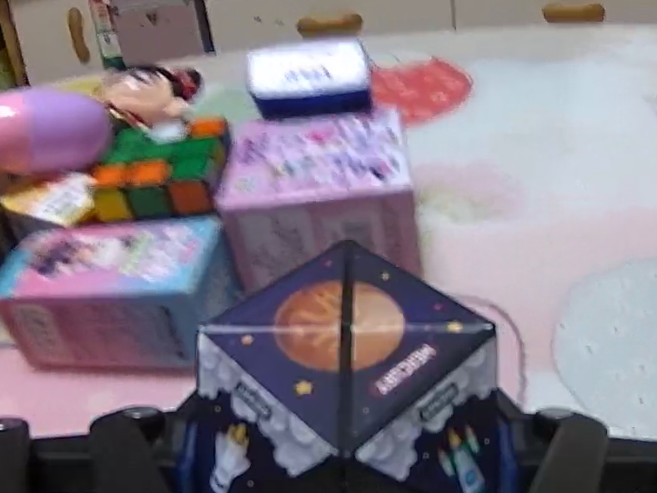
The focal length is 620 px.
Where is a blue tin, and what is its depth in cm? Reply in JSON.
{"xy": [311, 72], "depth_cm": 23.6}
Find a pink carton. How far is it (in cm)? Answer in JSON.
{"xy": [313, 188], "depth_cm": 19.4}
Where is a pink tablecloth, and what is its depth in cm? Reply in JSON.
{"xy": [646, 196], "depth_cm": 24.6}
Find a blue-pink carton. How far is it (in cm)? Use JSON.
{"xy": [107, 297], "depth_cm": 17.8}
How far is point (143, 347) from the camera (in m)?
0.19
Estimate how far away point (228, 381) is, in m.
0.10
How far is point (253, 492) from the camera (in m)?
0.09
